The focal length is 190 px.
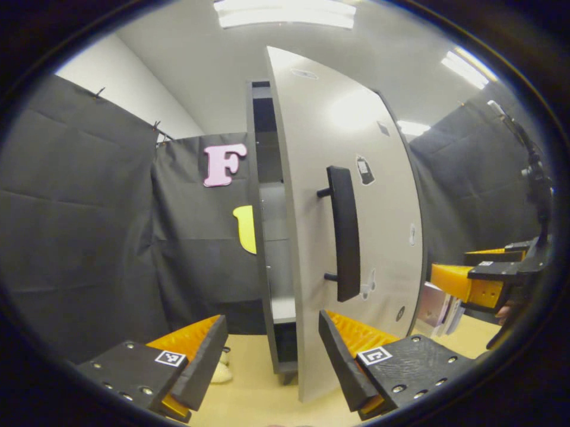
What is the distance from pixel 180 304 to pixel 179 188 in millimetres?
756

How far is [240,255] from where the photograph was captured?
93.8 cm

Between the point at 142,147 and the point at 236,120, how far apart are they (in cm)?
191.5

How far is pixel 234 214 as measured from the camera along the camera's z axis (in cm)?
99.8

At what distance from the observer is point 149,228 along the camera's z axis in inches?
33.12

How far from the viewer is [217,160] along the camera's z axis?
1082mm

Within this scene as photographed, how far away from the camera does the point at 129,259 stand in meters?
0.658

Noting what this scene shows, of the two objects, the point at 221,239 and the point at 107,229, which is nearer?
the point at 107,229

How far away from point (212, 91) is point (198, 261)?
6.974ft

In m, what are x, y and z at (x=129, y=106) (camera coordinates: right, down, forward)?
(-1.174, -0.976, 0.861)

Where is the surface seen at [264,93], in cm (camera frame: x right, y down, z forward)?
(-4.5, -36.3, 40.9)

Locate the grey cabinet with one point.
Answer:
(263, 179)

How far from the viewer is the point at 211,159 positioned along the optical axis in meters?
1.077

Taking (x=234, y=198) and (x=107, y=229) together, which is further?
(x=234, y=198)

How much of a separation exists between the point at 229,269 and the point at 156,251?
42.5cm

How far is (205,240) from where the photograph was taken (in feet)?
3.024

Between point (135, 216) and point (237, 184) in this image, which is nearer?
point (135, 216)

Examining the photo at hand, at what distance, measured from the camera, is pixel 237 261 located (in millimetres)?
926
